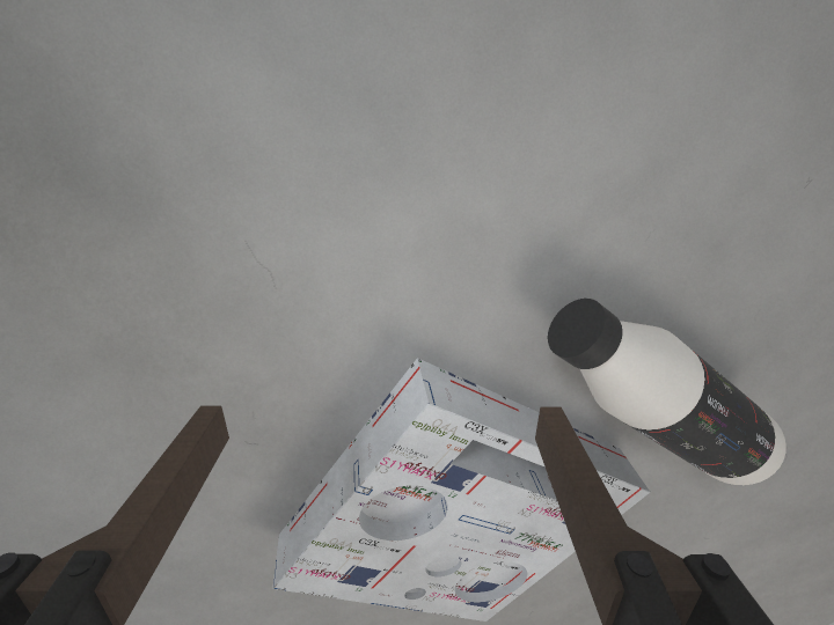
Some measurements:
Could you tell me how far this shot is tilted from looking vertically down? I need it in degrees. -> 33 deg
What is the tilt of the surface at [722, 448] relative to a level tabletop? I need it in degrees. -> 4 deg
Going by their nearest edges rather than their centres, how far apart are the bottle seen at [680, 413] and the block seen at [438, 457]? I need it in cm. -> 2.8 centimeters
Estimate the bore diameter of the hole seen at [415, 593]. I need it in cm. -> 1.5 centimeters
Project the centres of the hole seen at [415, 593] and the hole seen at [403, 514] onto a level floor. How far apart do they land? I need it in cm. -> 8.9 centimeters
